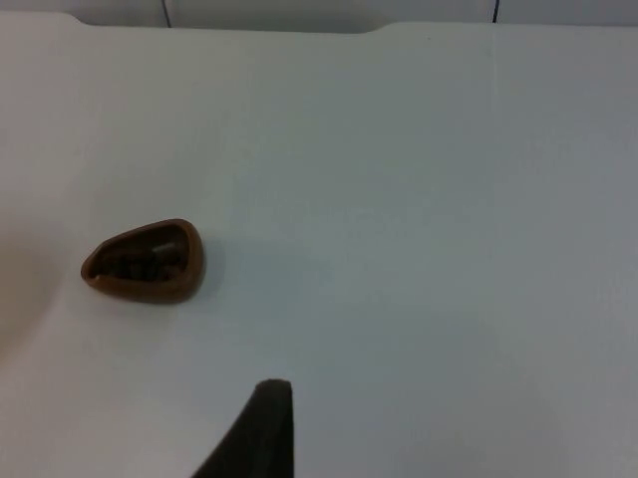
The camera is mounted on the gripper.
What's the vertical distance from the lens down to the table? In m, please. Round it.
Approximately 0.39 m.
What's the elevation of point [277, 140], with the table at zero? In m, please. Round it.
Approximately 0.00 m.
